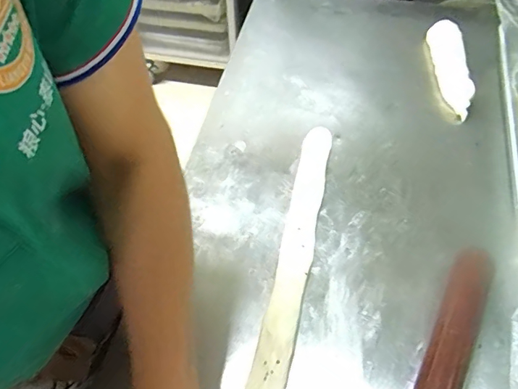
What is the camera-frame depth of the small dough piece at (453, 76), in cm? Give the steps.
Edges: (438, 21), (462, 122)
Physical size parallel to the image plane ≈ 15.5 cm
Apparent size = √((462 − 438)² + (122 − 21)²) = 104 px
Focal length ≈ 440 px
Distance = focal length × physical size ÷ apparent size = 440 × 15.5 ÷ 104 = 65.6 cm
